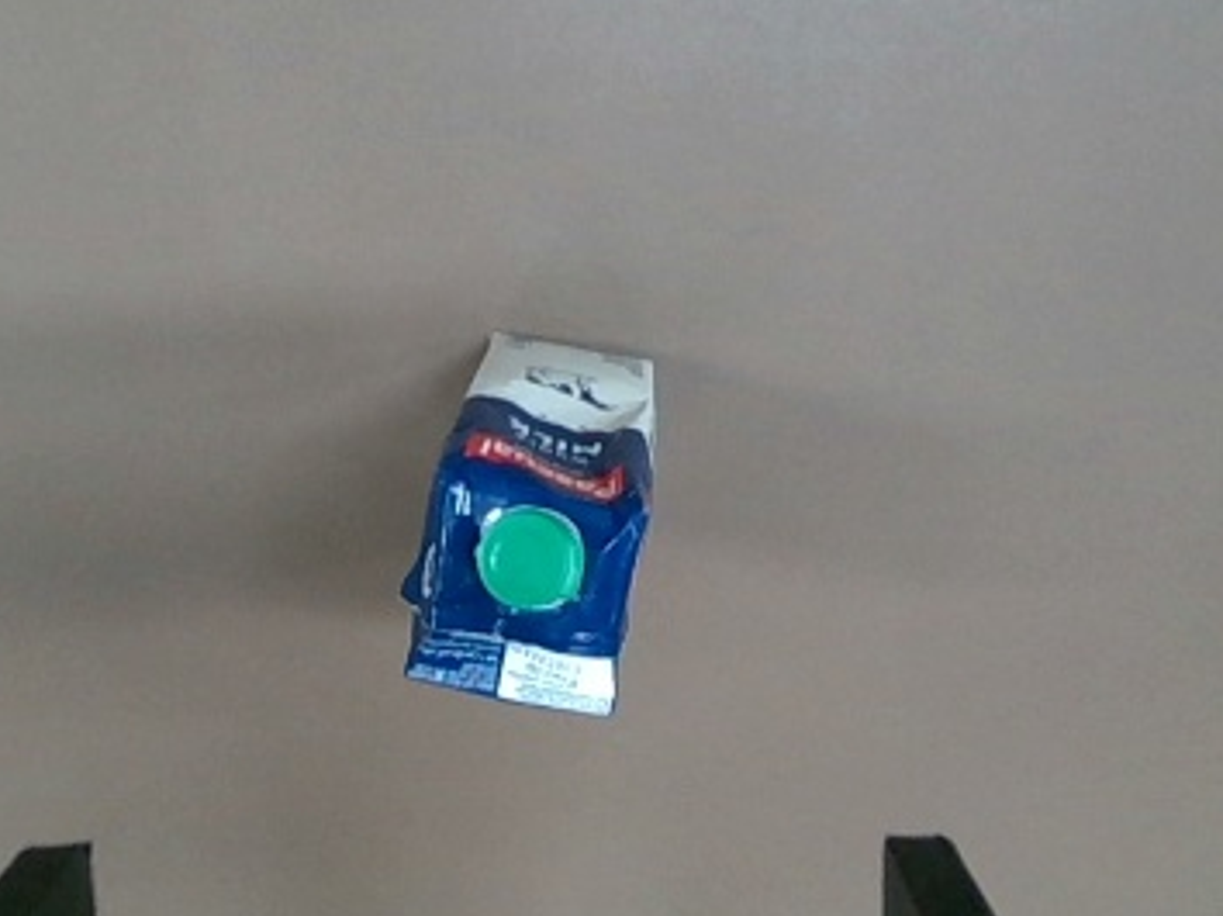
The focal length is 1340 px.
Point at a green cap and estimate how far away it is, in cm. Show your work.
Location: (526, 544)
Opposite edges: (478, 558), (582, 558)
Size in pixels = 582 - 478 = 104 px
Real size ~ 3.3 cm
Depth = focal length * real size / size in pixels = 1340 * 3.3 / 104 = 42.5 cm
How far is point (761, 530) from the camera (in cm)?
63.3
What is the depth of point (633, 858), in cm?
66.9
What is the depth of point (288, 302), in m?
0.615
